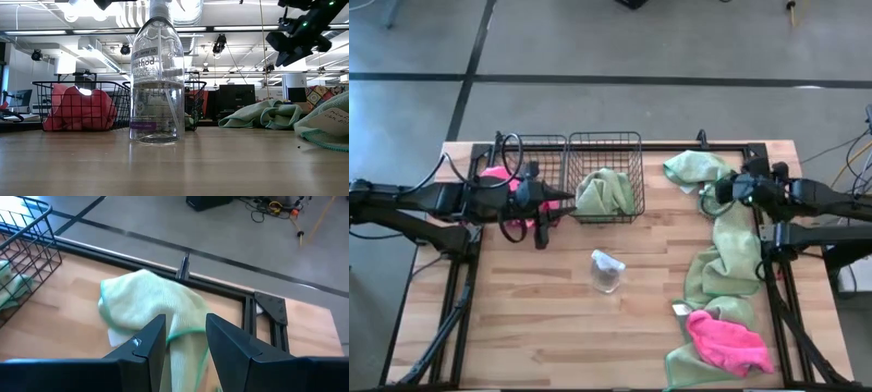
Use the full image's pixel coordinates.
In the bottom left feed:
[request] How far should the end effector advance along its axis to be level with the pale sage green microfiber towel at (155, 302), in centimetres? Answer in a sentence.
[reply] In the gripper's forward direction, the gap from the tips to the pale sage green microfiber towel at (155, 302) measures 13.6 centimetres.
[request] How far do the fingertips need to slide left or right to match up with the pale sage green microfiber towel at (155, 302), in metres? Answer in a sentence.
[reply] Laterally, the pale sage green microfiber towel at (155, 302) lies away from the gripper tips by 0.036 metres to the left.
